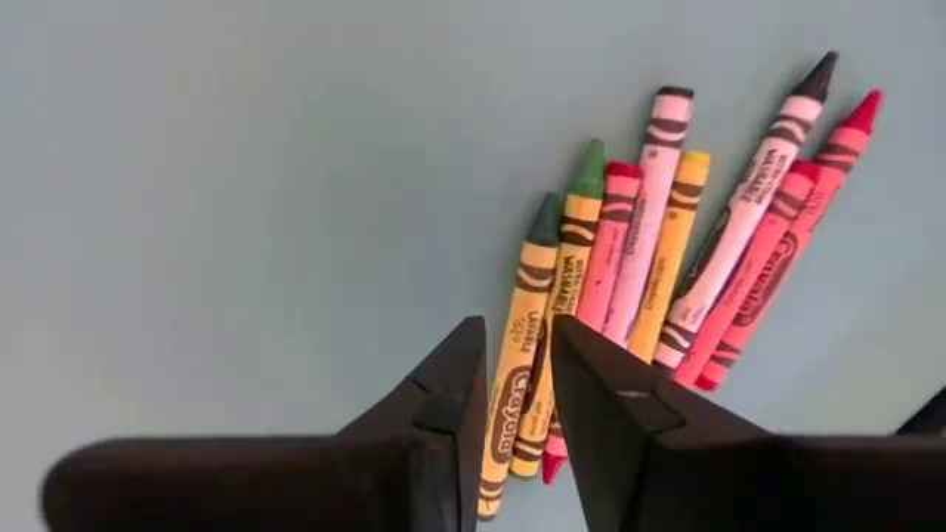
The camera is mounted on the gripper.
Input: Is the yellow-green crayon @ [540, 249] aligned with the gripper's pointing axis to within 3.1 cm? Yes or no?
Output: yes
Input: Say the robot moves its gripper 2.5 cm forward in the direction it's pointing. Would the fingertips end up past where they'd be level with the yellow-green crayon @ [540, 249]? Yes or no?
Output: yes
Input: Getting the yellow-green crayon @ [540, 249] to the yellow crayon @ [695, 160] means moving it which way on screen, right or left?
Output: right
